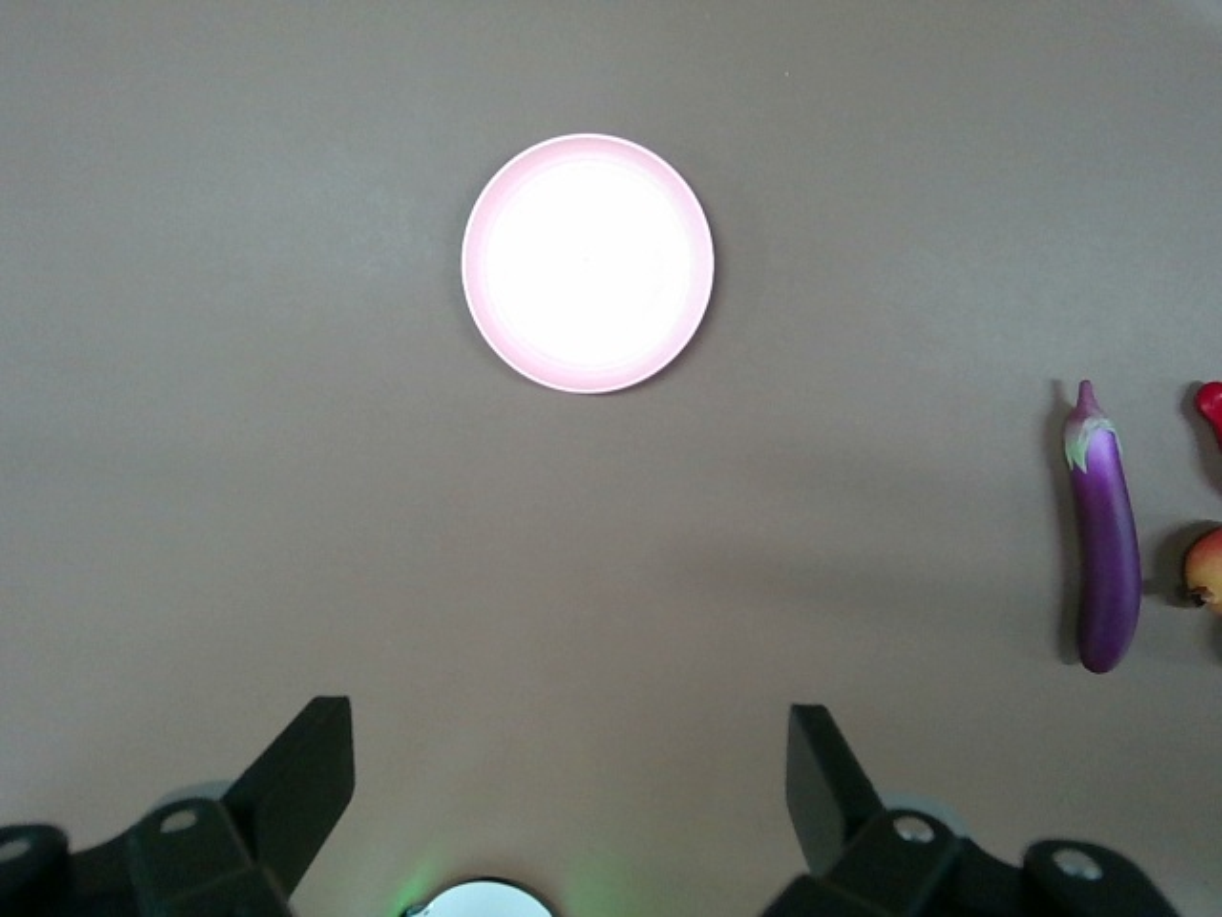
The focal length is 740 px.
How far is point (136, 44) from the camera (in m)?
0.584
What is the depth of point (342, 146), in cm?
59.2
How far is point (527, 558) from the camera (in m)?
0.648
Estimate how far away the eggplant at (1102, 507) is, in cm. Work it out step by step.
True size ≈ 22.9 cm
Edge pixels: (1095, 397), (1113, 668)
Apparent size = √((1113 − 1095)² + (668 − 397)²) = 272 px
Distance from the camera = focal length × true size ÷ apparent size = 740 × 22.9 ÷ 272 = 62.3 cm
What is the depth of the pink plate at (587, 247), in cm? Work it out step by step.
True size ≈ 19.8 cm
Edge pixels: (588, 134), (588, 392)
Apparent size = 392 − 134 = 258 px
Distance from the camera = focal length × true size ÷ apparent size = 740 × 19.8 ÷ 258 = 56.8 cm
